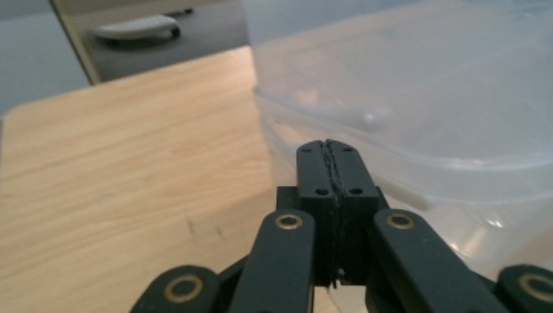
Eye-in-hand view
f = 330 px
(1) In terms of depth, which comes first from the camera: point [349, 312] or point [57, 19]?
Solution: point [349, 312]
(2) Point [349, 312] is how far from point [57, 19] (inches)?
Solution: 53.2
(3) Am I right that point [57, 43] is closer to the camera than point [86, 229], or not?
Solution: no
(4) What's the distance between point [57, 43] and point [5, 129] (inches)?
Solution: 39.3
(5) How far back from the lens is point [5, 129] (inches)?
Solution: 15.5
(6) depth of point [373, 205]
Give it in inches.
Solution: 3.1
